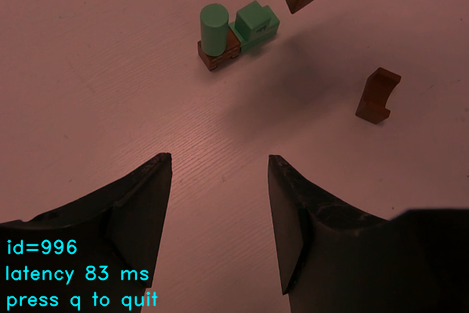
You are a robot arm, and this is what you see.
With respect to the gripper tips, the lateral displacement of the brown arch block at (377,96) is 18.7 cm to the right.
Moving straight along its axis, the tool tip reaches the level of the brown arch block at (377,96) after 19.0 cm.
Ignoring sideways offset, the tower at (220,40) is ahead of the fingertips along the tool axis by 20.6 cm.
